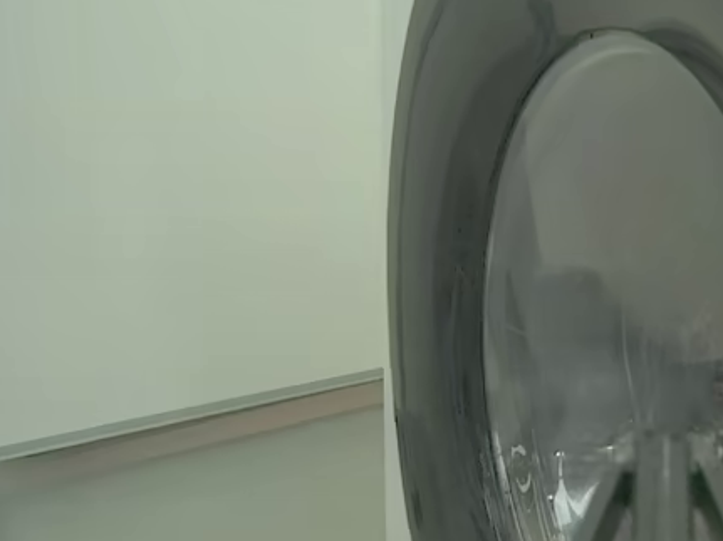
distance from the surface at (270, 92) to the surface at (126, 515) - 56 cm
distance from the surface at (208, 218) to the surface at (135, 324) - 16 cm
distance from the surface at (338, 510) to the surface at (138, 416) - 30 cm
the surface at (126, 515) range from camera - 112 cm
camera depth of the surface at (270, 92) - 118 cm
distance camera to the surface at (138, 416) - 120 cm
